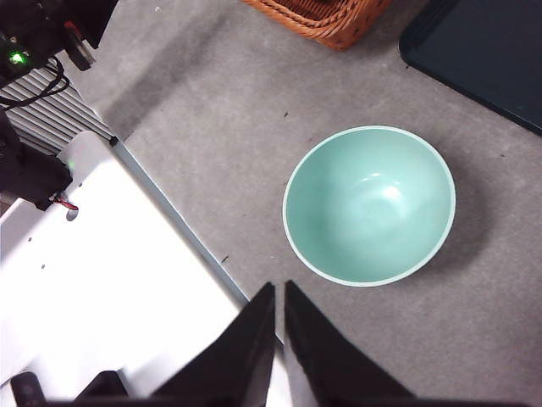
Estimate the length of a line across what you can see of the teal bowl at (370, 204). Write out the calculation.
Physical size ≈ 11.8 cm
Edge pixels: (282, 206), (455, 206)
Size in pixels = 455 − 282 = 173 px
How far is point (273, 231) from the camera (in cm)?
35.2
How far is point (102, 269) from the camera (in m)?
0.42
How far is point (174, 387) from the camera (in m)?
0.07
